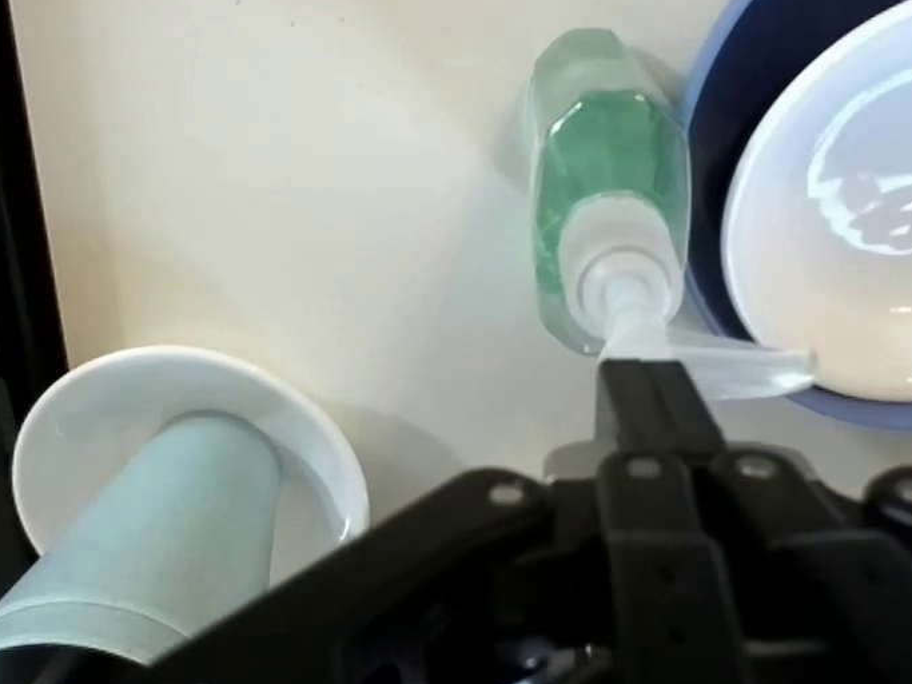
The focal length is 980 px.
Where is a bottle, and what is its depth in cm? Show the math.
Pixel: (613, 189)
Edges: (537, 293), (691, 207)
Apparent size = √((691 − 537)² + (293 − 207)²) = 176 px
True size ≈ 4.4 cm
Depth = focal length × true size / apparent size = 980 × 4.4 / 176 = 24.5 cm
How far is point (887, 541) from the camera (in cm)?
10.3
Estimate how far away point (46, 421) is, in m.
0.37
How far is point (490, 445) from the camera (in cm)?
41.1
